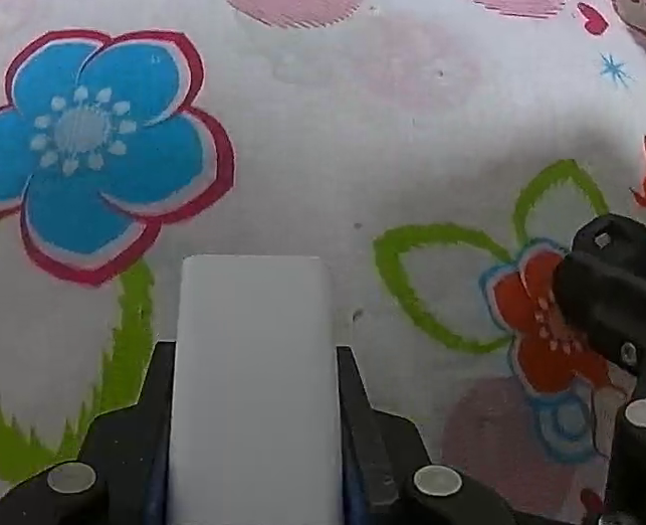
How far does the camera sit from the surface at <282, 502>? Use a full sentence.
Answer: The z-distance from the camera to the surface at <282, 502> is 8.5 centimetres.
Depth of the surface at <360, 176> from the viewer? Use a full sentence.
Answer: Relative to the camera, the surface at <360, 176> sits at a depth of 16.7 centimetres.
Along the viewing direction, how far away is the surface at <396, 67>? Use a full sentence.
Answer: Looking through the camera, the surface at <396, 67> is about 18.9 centimetres away.
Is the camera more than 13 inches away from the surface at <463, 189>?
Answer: no
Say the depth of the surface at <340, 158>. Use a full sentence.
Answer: In this image, the depth of the surface at <340, 158> is roughly 17.0 centimetres.
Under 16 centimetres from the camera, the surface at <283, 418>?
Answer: yes
